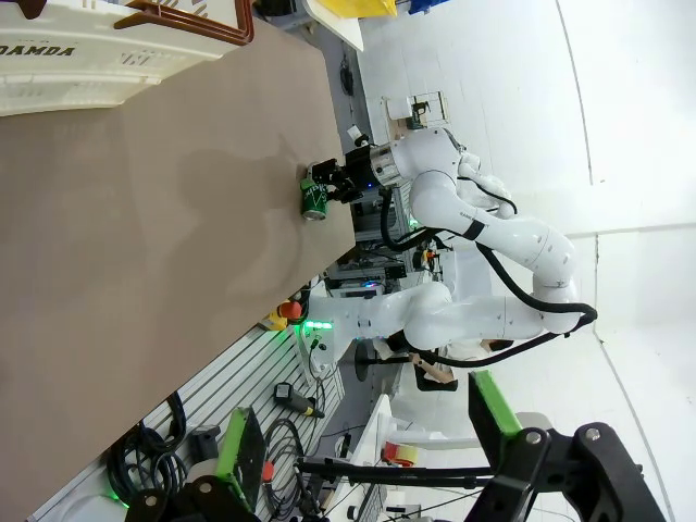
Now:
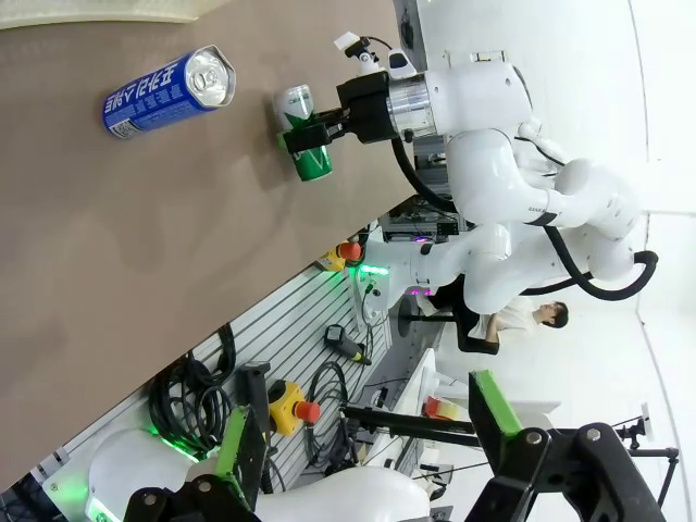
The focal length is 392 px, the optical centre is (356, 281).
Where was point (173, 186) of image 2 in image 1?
[109, 270]
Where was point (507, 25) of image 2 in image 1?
[444, 65]
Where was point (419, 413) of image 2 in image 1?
[378, 459]
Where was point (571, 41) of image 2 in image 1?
[507, 75]
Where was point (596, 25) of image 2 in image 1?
[532, 56]
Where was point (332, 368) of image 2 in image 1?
[284, 424]
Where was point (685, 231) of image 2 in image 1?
[634, 247]
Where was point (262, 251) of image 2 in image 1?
[199, 323]
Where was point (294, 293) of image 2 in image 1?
[239, 355]
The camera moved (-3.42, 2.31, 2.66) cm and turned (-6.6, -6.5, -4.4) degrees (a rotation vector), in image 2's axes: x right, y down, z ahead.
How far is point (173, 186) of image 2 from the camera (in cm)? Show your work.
In image 1: (109, 270)
Lens distortion: too large to triangulate
Depth ≈ 37.4 cm
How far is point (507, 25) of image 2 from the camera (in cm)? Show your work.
In image 1: (444, 65)
Lens distortion: too large to triangulate
Depth ≈ 336.9 cm
